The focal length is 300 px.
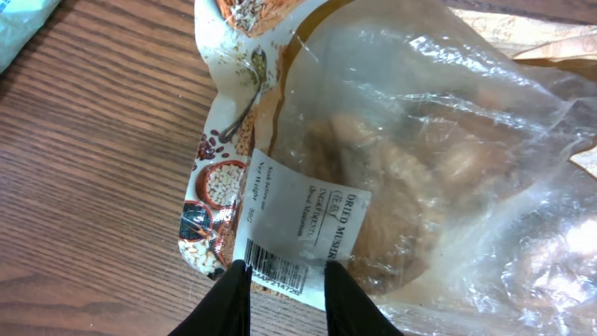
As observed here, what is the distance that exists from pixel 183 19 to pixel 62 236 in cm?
12.1

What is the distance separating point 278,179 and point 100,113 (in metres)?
0.092

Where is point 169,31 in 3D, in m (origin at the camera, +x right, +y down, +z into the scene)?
(-0.050, -0.054, 0.120)

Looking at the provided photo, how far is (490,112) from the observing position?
108 millimetres

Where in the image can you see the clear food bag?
(392, 160)

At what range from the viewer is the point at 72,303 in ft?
0.517

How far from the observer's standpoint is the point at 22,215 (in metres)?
0.148

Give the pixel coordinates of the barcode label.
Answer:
(281, 265)

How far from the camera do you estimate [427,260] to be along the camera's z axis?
4.68 inches

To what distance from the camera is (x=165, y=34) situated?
0.120 m

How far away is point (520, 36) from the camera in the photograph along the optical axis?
0.105m

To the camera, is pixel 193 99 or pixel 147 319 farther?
pixel 147 319

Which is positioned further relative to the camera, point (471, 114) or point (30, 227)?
point (30, 227)

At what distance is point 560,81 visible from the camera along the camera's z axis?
10.4cm

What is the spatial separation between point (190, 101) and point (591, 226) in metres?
0.161

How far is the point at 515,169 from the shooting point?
0.363ft

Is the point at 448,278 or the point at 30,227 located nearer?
the point at 448,278

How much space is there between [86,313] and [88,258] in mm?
33

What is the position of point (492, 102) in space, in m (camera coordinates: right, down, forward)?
(0.070, -0.023, 0.107)
